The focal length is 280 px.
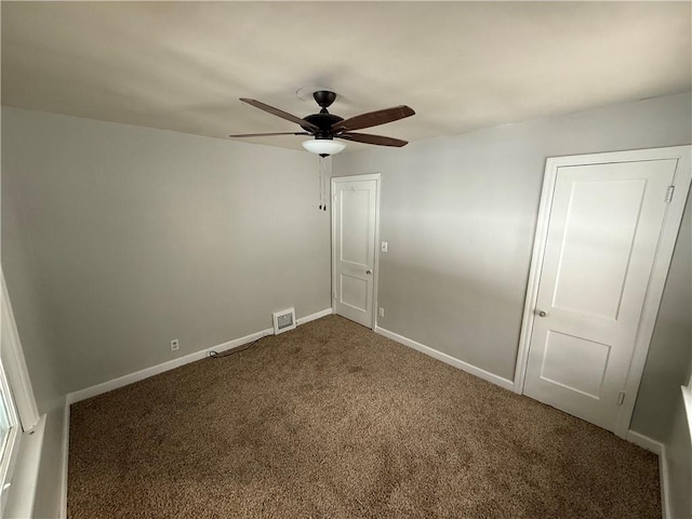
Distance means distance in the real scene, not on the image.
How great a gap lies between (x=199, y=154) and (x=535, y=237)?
10.2ft

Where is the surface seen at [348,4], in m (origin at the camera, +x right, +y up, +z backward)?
(0.01, 0.84, -0.93)

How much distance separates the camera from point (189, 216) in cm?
277

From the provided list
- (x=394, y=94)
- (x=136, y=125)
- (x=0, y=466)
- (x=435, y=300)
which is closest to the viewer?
(x=0, y=466)

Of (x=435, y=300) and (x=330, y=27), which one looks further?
(x=435, y=300)

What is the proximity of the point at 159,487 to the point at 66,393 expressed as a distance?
1366 millimetres

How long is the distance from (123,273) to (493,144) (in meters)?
3.41

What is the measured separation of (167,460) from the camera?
1855mm

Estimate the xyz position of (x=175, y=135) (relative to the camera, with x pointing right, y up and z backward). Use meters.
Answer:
(-1.57, 1.14, -2.59)

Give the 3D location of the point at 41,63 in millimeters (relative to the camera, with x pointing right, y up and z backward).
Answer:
(-1434, 924, -1323)

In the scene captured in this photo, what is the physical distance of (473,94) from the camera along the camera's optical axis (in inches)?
66.6

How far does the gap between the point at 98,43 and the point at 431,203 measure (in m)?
2.58

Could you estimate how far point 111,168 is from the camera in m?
2.32

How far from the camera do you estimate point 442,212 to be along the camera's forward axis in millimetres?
2811

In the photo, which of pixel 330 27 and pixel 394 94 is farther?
pixel 394 94

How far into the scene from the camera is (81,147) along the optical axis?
2176 millimetres

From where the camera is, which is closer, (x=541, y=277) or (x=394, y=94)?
(x=394, y=94)

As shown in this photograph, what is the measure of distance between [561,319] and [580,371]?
0.42m

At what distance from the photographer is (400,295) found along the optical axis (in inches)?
131

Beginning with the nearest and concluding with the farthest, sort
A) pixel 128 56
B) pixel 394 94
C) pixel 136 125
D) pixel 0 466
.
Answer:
pixel 0 466 → pixel 128 56 → pixel 394 94 → pixel 136 125

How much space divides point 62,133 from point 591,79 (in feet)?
11.3

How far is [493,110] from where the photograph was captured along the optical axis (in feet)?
6.52

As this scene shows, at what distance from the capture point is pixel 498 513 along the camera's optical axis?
5.11 ft
